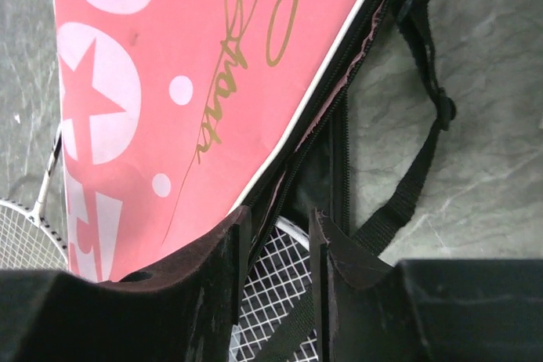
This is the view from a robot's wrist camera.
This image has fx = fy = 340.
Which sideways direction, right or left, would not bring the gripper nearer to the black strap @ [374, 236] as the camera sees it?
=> left
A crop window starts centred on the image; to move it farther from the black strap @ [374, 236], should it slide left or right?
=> left
